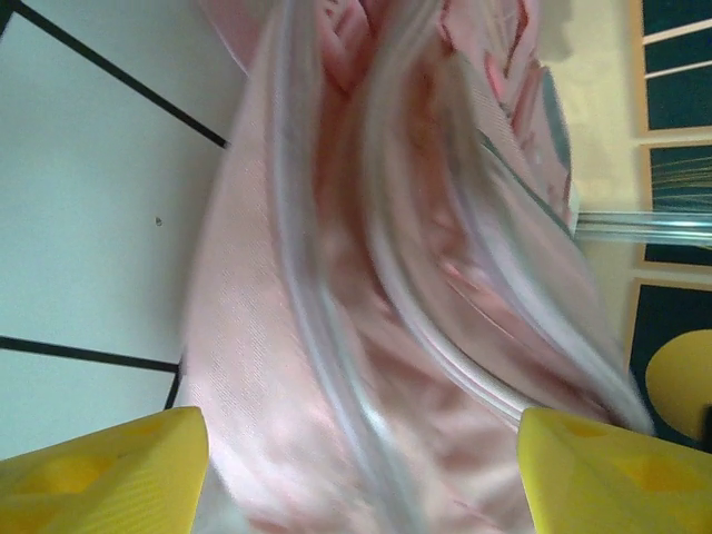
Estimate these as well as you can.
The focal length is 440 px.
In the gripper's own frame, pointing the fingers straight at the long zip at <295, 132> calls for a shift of 21 mm left and 49 mm up.
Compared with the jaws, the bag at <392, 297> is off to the right.
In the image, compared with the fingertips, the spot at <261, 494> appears lower.
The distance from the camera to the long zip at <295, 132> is 142 mm.
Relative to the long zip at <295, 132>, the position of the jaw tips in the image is lower.
